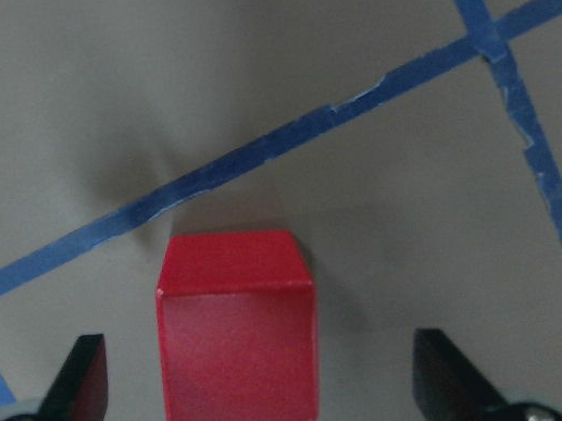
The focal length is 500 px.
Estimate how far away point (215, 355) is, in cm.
15.3
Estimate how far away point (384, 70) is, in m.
0.187
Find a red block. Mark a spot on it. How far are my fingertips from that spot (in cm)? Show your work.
Where the fingertips would meet: at (256, 342), depth: about 16.0 cm
Red block: at (237, 291), depth: about 15.3 cm
Ahead = object depth - fingertip depth = 15.3 - 16.0 = -0.7 cm
Right of the fingertips: about -0.6 cm
Down from the fingertips: about -1.8 cm
Distance = sqrt(ahead^2 + right^2 + down^2) = sqrt((-0.7)^2 + (-0.6)^2 + (-1.8)^2) = 2.0 cm
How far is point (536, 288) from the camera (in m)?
0.202
